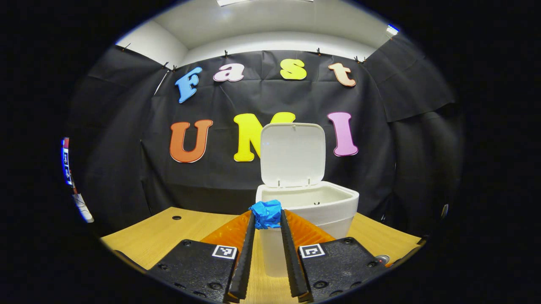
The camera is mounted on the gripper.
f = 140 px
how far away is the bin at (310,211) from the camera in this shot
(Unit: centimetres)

About 18.5 cm.

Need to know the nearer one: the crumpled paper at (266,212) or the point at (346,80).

Going with the crumpled paper at (266,212).

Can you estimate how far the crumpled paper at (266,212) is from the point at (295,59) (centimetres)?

Estimated: 121.4 cm.

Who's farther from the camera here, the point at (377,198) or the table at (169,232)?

The farther one is the point at (377,198).

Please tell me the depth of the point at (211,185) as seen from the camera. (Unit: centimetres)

72.2 cm from the camera.

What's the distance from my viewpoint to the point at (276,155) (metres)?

About 0.391 m from the camera.

